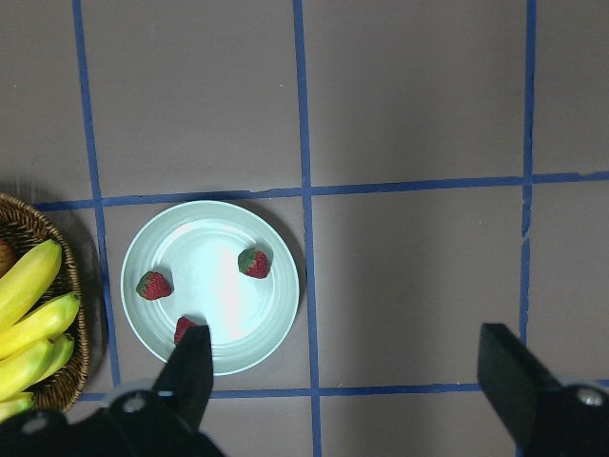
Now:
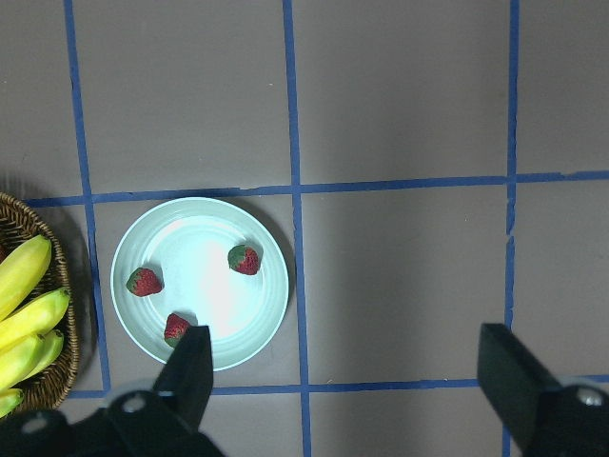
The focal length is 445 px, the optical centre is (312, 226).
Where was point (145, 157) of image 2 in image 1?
[154, 160]
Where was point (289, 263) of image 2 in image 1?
[300, 266]
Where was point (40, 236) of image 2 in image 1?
[50, 241]
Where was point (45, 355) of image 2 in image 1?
[55, 359]
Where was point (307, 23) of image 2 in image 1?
[317, 22]
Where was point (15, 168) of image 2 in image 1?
[25, 172]
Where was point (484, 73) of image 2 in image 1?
[499, 71]
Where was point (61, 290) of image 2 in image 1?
[71, 295]
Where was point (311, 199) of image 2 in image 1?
[322, 201]
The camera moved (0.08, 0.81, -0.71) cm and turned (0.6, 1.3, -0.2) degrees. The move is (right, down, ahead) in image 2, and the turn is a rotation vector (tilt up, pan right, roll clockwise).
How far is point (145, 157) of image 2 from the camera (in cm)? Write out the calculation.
Match in image 1: (154, 160)
Lens distortion: small
Without the rotation = (154, 160) rotated by (-0.6, -1.3, 0.2) degrees = (143, 164)
Disparity in y = 164 - 157 = 7 px, too small to triangulate
Depth by eye ≈ 50.2 cm
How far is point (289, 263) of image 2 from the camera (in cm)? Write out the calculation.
Match in image 1: (300, 266)
Lens distortion: small
Without the rotation = (300, 266) rotated by (-0.6, -1.3, 0.2) degrees = (290, 271)
Disparity in y = 271 - 263 = 8 px, too small to triangulate
Depth by eye ≈ 51.3 cm
